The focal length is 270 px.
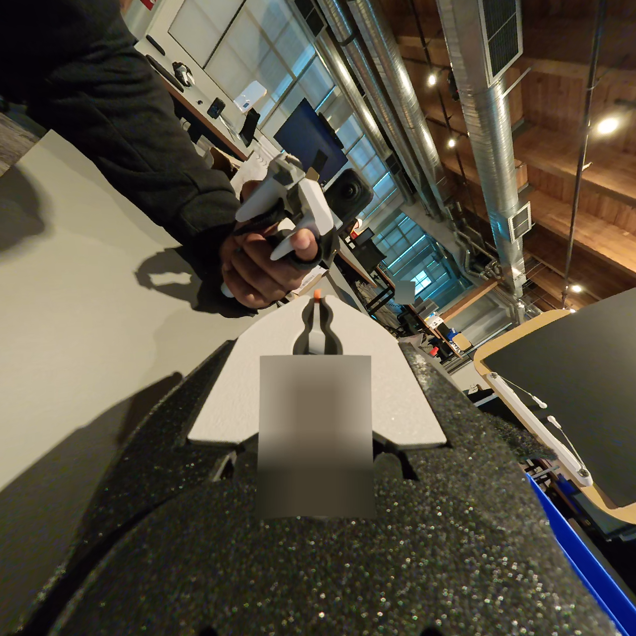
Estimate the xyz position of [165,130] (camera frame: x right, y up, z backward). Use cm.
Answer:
(-16.4, 20.1, -28.6)

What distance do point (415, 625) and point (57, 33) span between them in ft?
1.285

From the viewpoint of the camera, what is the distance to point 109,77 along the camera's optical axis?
0.248m

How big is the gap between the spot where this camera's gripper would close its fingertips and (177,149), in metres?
0.277

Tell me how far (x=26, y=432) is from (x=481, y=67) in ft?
11.400

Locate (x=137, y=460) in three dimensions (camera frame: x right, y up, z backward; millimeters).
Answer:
(-40, -32, -59)

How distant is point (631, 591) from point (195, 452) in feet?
7.998

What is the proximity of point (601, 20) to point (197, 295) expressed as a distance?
9.956ft

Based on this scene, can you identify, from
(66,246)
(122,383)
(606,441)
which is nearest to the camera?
(122,383)

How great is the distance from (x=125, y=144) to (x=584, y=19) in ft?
12.821

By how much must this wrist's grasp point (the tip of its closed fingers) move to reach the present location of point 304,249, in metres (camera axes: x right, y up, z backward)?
(-0.010, 0.044, -0.064)

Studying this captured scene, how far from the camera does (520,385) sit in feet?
1.753

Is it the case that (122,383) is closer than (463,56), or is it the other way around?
(122,383)

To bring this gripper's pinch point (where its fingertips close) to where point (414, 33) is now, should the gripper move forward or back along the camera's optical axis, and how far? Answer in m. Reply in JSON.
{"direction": "forward", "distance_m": 3.460}

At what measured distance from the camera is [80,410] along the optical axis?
0.432 feet

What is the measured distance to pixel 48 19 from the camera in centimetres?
20.5

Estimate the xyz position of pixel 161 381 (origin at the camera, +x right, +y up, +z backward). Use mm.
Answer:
(-102, -41, -174)

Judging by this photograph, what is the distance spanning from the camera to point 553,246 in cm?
484.1

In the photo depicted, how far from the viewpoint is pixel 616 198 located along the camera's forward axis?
9.278 ft

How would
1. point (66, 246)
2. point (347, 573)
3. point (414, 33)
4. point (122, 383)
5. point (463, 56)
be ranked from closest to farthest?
point (347, 573)
point (122, 383)
point (66, 246)
point (463, 56)
point (414, 33)

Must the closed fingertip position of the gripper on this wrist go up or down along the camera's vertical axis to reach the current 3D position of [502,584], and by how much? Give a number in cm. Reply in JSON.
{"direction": "down", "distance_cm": 5.0}

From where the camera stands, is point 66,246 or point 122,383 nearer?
point 122,383

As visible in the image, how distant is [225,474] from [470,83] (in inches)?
144.68

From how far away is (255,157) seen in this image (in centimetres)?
38.9

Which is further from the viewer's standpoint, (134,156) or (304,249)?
(134,156)

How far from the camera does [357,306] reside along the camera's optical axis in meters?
0.833

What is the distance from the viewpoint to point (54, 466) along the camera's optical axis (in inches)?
4.40
